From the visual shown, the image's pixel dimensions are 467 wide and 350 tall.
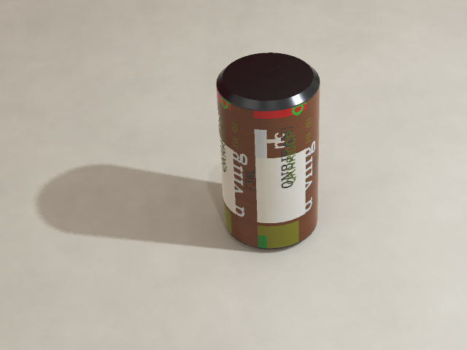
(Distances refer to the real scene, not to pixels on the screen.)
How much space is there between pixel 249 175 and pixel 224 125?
3.6 cm

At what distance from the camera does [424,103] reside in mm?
796

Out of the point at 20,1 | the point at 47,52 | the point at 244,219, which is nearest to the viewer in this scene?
the point at 244,219

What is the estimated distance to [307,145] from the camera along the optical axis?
0.61m

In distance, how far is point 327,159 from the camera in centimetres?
74.1

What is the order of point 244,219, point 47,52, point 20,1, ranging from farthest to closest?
point 20,1
point 47,52
point 244,219

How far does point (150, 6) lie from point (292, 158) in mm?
394

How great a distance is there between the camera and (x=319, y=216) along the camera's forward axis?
0.69 meters

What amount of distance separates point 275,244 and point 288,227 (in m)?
0.02

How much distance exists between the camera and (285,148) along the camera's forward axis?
606 mm

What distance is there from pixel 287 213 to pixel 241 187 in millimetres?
36

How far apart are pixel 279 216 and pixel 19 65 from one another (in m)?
0.35

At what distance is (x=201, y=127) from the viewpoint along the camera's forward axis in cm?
78.1

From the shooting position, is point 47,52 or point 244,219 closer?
point 244,219

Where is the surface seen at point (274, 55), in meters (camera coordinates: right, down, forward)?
(0.027, -0.079, 0.630)

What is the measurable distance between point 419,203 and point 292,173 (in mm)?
123

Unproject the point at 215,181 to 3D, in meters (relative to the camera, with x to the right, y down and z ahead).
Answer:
(-0.013, 0.005, 0.724)

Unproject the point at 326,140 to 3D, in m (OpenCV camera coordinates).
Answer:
(0.074, -0.027, 0.761)

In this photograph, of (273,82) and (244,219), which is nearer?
(273,82)

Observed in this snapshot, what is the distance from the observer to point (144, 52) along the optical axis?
2.891ft

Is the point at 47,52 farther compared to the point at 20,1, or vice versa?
the point at 20,1

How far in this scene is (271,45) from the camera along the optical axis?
88.2 centimetres

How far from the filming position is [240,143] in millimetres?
609
